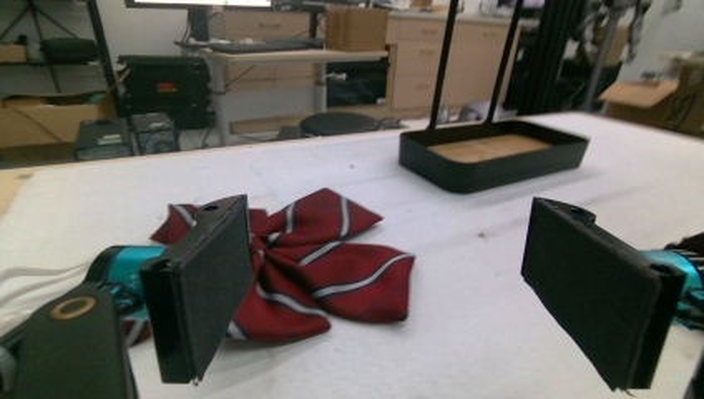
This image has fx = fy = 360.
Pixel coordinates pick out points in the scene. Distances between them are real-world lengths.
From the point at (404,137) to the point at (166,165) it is 0.24m.
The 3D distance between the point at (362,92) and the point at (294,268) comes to 2.87m.
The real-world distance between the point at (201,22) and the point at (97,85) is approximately 1.37m.
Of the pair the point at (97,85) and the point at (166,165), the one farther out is the point at (97,85).
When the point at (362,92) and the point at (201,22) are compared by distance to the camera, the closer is the point at (201,22).
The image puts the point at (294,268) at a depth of 0.19m.
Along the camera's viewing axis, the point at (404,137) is 0.38m out.
